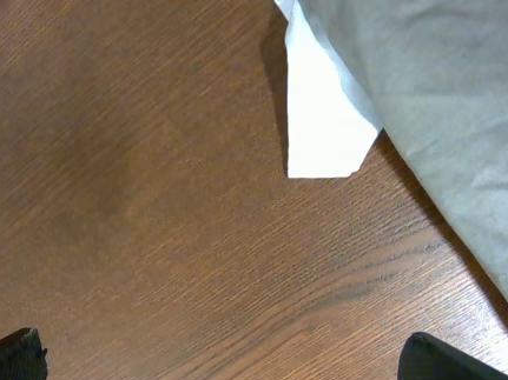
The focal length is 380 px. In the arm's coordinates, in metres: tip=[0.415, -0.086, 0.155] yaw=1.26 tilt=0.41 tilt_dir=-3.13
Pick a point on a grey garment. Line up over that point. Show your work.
Grey garment: at (477, 71)
Going straight down, the gripper lands at: (256, 253)
Gap right in the picture ≈ 0.120 m
Gap up in the picture ≈ 0.107 m
Picture right, in the arm's axes = (cos(yaw), sin(yaw)) = (cos(1.26), sin(1.26)) = (0.306, 0.952)
Picture up, in the arm's axes = (-sin(yaw), cos(yaw)) = (-0.952, 0.306)
Move = gap right × picture right + gap up × picture up = 0.120 × (0.306, 0.952) + 0.107 × (-0.952, 0.306) = (-0.065, 0.147) m
Goal = tip + move = (0.415, -0.086) + (-0.065, 0.147) = (0.350, 0.061) m
Distance to move = √((-0.065)² + 0.147²) = 0.161 m
Lined up before the move (within 0.02 m)? 0.161 ≥ 0.02, so no
